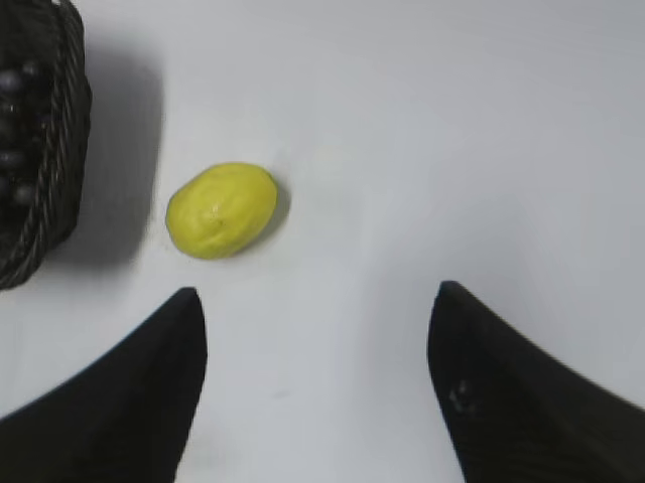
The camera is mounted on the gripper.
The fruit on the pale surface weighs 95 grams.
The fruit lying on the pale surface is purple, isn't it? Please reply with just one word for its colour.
Yellow
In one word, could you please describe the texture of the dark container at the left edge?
Woven
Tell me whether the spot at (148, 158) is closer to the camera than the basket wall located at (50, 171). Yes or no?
no
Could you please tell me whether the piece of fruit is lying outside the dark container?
Yes, it is.
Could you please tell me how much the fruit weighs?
The fruit weighs 95 grams.
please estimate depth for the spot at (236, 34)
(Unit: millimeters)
383mm
